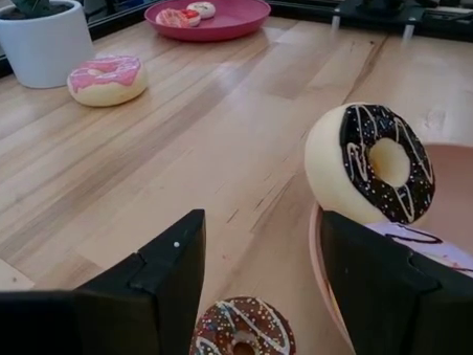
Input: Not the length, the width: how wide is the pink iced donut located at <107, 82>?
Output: around 7.9 cm
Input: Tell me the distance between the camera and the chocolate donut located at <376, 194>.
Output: around 18.0 cm
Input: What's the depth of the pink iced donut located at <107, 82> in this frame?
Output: around 33.5 cm
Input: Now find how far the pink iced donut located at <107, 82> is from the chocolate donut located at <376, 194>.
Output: around 27.3 cm
